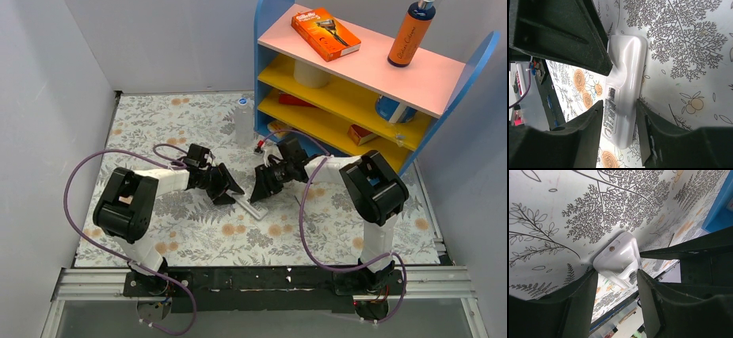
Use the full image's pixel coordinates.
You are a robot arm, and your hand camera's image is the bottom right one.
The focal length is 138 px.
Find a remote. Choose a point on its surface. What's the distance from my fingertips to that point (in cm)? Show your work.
Where the fingertips would meet: pixel (617, 271), depth ~ 14.9 cm
Remote: pixel (617, 257), depth ~ 13.3 cm
Forward = object depth - fingertip depth = 13.3 - 14.9 = -1.6 cm
Right of the fingertips ~ 0.1 cm
Down from the fingertips ~ -1.6 cm
Distance = sqrt(forward**2 + right**2 + down**2) = sqrt((-1.6)**2 + 0.1**2 + (-1.6)**2) = 2.3 cm
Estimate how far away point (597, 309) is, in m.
0.265
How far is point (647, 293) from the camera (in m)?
0.098
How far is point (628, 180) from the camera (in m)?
0.095
